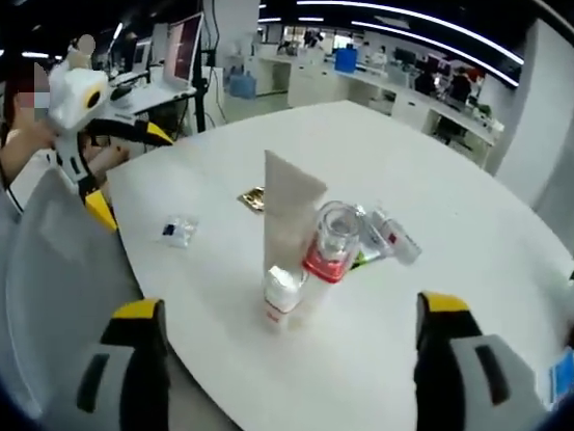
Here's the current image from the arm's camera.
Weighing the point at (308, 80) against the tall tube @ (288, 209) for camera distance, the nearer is the tall tube @ (288, 209).
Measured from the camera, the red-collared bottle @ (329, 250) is 15 centimeters away.
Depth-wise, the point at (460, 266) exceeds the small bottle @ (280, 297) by 15 centimeters.
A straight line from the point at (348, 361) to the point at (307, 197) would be 21 centimeters long.
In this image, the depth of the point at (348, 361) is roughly 21 centimeters.
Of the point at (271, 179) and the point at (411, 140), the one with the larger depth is the point at (411, 140).
